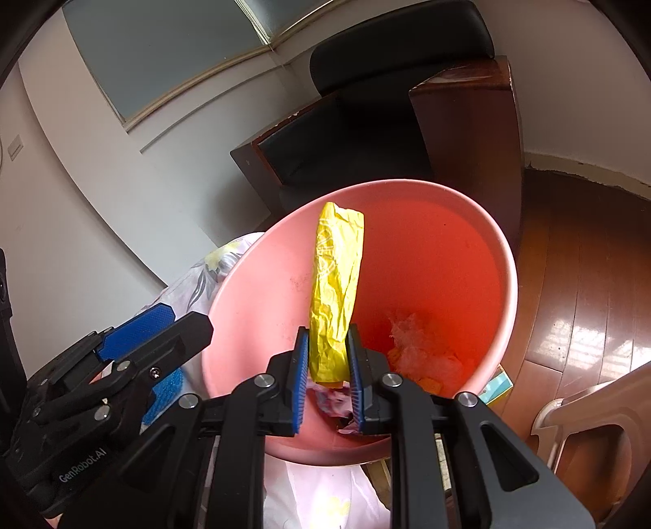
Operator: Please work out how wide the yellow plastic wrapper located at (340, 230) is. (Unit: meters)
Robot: Approx. 0.020 meters.
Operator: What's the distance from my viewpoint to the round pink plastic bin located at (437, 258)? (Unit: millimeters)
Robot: Approx. 211 millimeters.
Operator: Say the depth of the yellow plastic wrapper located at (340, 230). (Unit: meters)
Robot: Approx. 0.126 meters.
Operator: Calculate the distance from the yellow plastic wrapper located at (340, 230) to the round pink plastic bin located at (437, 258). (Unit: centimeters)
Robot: Approx. 12.7 centimeters.
